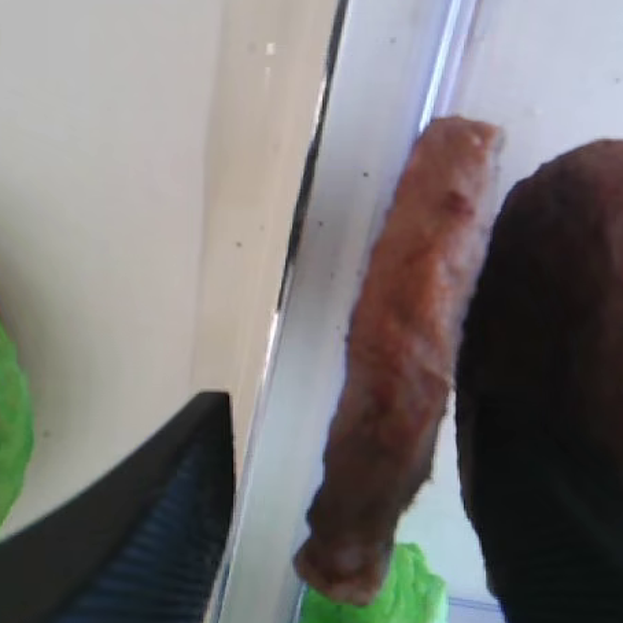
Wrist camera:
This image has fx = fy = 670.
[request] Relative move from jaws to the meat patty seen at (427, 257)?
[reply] right by 10 mm, up by 39 mm, back by 14 mm
